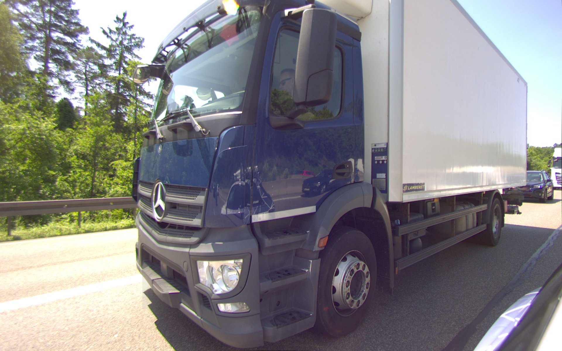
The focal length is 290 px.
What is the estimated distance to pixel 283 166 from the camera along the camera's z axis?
2.21m

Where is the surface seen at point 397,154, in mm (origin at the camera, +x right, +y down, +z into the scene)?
(1323, -189, 3198)

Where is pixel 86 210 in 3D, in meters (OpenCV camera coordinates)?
(-4.80, 0.93, 7.32)

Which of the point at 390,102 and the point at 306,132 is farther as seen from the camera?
the point at 390,102

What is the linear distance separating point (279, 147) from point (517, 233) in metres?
7.92

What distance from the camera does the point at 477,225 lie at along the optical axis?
6.02 metres

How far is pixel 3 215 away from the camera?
633 centimetres

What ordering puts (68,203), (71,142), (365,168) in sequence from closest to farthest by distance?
1. (365,168)
2. (68,203)
3. (71,142)

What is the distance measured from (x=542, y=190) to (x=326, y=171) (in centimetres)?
1824

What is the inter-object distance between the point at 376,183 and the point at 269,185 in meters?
1.79

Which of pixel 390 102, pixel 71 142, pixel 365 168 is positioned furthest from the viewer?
pixel 71 142

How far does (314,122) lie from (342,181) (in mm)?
599

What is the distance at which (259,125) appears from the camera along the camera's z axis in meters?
2.07

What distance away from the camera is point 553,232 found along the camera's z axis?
738cm

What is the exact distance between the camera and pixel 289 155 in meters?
2.27

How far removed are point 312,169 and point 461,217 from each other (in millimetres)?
3827

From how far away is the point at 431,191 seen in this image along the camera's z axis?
12.1ft

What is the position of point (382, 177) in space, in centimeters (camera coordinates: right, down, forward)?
(120, 6, 330)

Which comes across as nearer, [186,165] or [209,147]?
[209,147]

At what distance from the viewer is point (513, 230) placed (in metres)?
7.53

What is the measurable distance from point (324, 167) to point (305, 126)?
15.4 inches

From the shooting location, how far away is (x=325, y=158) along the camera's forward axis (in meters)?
2.51

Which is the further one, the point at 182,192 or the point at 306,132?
the point at 182,192
